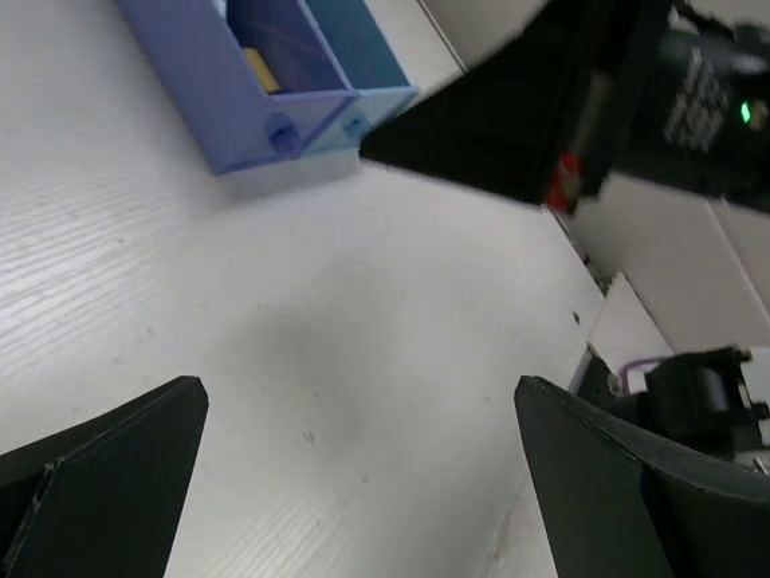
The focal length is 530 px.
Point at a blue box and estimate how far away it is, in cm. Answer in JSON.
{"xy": [326, 106], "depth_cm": 32.2}
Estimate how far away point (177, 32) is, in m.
0.30
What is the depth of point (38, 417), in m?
0.22
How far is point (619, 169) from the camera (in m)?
0.20
